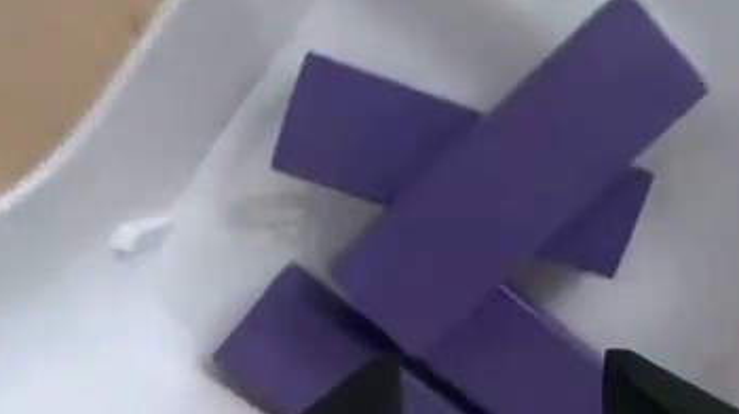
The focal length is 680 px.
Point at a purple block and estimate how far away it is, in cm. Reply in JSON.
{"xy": [609, 91], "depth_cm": 12.8}
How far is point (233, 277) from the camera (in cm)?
15.4
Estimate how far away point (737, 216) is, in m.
0.158
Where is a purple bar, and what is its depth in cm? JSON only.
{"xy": [514, 362], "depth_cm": 14.7}
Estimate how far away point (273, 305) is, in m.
0.140
